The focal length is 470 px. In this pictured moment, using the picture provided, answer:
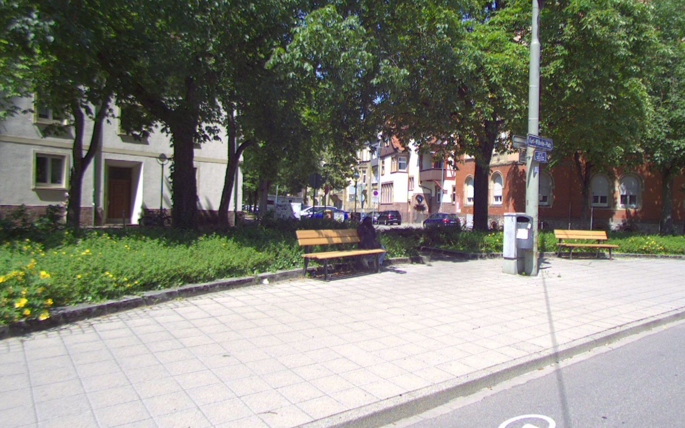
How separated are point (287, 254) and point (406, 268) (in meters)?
2.57

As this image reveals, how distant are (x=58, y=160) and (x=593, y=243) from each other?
80.2ft

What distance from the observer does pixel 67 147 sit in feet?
78.8

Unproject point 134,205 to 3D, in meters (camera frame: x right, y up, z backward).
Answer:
(-11.48, 0.45, -26.68)

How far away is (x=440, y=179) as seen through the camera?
5519cm

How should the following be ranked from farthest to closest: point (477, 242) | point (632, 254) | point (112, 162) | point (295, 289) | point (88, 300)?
point (112, 162) > point (632, 254) > point (477, 242) > point (295, 289) > point (88, 300)

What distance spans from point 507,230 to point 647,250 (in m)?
8.21

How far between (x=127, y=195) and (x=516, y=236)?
22926mm

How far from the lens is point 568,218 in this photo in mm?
34205

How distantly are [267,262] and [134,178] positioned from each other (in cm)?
2118

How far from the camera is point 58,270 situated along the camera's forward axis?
224 inches

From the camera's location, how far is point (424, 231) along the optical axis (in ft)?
55.3

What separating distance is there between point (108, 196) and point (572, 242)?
23.2m

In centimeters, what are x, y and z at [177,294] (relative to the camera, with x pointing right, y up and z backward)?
(-218, -103, -635)

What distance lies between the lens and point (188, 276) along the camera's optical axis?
6.91 meters

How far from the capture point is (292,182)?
63.2 meters

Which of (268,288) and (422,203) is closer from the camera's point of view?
(268,288)

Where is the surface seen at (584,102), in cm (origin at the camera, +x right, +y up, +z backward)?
(790, 349, -1483)

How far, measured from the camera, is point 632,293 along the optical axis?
824 centimetres

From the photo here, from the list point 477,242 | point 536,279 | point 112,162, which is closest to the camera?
point 536,279

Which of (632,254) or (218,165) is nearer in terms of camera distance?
(632,254)

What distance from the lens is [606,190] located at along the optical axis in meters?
34.1
